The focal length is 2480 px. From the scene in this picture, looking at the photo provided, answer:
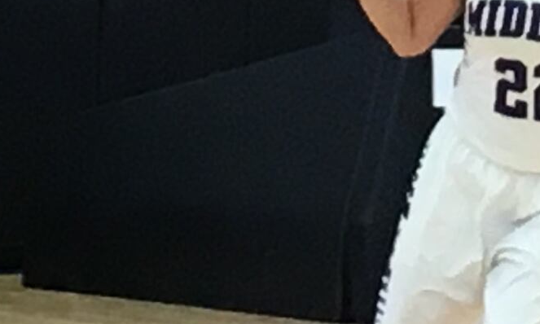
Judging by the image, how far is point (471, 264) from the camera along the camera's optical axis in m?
5.10

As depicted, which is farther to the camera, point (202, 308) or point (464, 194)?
point (202, 308)

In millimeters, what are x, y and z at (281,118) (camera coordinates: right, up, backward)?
(44, 167, -9545)

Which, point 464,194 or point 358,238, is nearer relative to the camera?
point 464,194

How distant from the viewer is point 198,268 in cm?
990

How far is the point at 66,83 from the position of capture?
10.8 metres

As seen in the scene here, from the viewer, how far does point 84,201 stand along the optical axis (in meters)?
10.4

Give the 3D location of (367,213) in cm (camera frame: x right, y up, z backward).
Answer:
(36, -19, -919)

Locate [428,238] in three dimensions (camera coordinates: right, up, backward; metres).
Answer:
(0.33, -0.16, -5.13)

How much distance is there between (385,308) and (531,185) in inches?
16.8

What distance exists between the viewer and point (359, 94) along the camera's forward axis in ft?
30.4

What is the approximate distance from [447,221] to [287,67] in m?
4.46

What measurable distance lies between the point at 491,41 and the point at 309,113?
433 cm

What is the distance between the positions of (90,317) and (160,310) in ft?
1.26

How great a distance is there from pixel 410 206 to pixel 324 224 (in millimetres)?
4040

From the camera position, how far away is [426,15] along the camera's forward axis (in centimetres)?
513

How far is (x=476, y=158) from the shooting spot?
16.9 ft

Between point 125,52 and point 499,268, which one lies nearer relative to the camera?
point 499,268

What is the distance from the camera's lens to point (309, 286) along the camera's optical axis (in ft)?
31.0

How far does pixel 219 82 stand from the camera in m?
9.84

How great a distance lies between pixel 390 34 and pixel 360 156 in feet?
13.6
